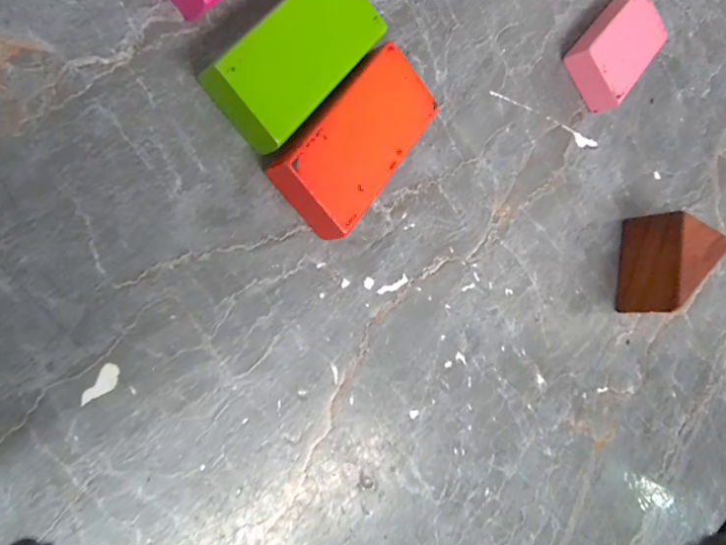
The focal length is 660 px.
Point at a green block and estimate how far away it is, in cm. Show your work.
Position in the image: (281, 71)
Opposite edges: (265, 19), (330, 92)
Apparent size = sqrt((330 - 265)^2 + (92 - 19)^2) = 98 px
True size: about 2.8 cm
Distance from the camera = focal length * true size / apparent size = 660 * 2.8 / 98 = 18.9 cm
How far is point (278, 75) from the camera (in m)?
0.20
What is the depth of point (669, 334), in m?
0.32
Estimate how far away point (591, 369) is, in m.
0.28
